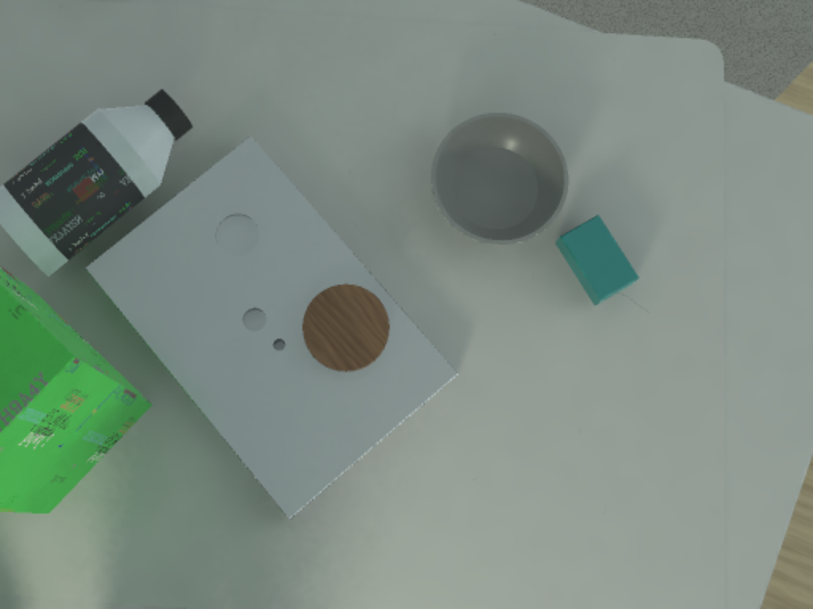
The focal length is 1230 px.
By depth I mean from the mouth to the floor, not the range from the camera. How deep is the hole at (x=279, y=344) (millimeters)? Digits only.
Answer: 12
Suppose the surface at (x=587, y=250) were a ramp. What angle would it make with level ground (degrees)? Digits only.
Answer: 0
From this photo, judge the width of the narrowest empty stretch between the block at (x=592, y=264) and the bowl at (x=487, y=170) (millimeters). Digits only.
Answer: 10
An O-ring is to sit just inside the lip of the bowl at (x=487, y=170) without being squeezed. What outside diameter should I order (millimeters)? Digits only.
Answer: 77
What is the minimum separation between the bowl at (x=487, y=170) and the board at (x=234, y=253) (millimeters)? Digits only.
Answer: 55
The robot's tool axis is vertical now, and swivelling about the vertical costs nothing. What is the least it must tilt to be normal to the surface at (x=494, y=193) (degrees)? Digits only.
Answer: 0
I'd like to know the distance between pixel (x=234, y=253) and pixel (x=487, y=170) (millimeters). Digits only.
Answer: 164
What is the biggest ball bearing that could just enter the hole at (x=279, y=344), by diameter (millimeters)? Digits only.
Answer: 7
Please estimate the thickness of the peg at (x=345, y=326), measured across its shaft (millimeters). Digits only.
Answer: 51
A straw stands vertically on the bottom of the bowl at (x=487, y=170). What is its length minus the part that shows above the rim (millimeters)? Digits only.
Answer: 23
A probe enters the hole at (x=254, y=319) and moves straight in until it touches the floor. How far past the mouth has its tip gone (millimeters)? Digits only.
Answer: 7
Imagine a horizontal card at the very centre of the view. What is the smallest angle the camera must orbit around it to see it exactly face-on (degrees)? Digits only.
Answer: 10
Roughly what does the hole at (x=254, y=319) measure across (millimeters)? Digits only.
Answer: 14
